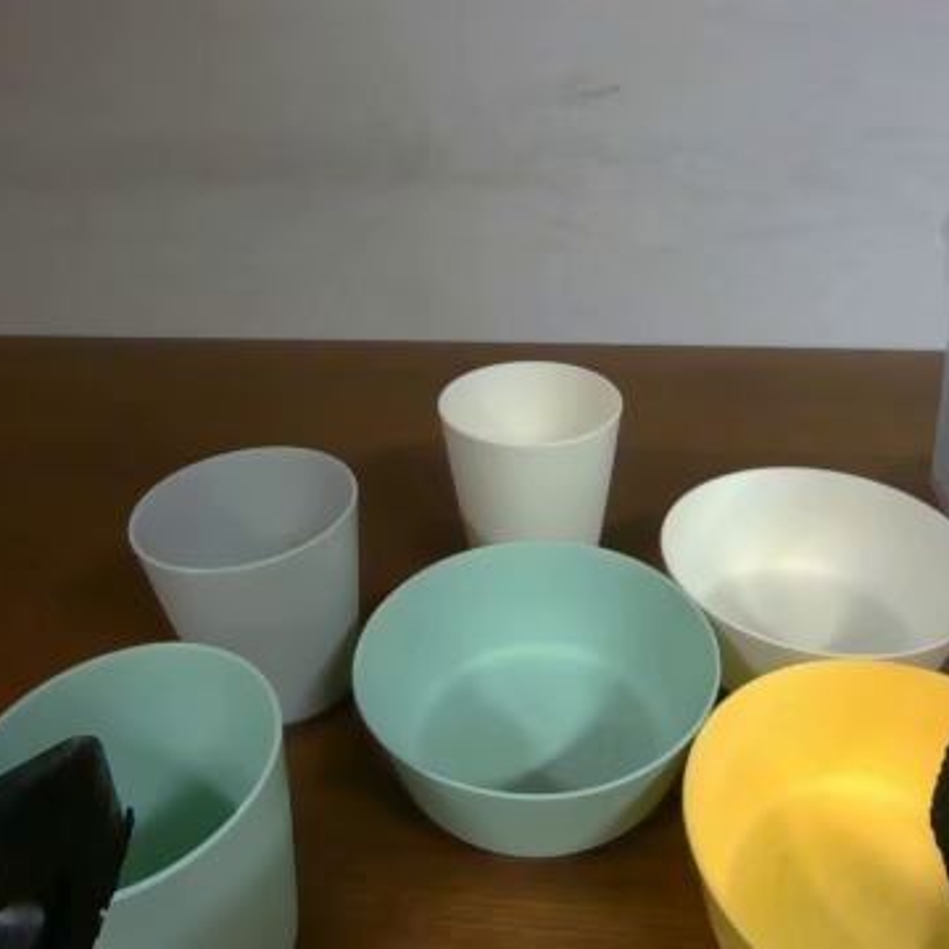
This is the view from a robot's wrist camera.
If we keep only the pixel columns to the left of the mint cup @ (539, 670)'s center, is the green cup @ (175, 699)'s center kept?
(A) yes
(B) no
(A) yes

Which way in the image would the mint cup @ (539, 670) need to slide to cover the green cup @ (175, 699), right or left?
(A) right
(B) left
(B) left

